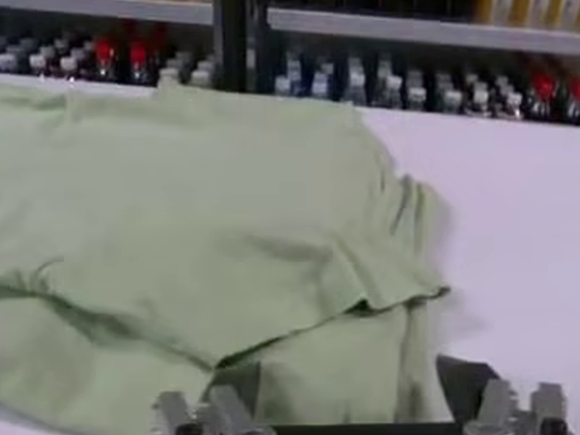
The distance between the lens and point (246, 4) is 1.108 m.
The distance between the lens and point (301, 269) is 0.296 m.
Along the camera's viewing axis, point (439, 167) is 0.418 m out.
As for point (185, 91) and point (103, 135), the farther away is point (185, 91).
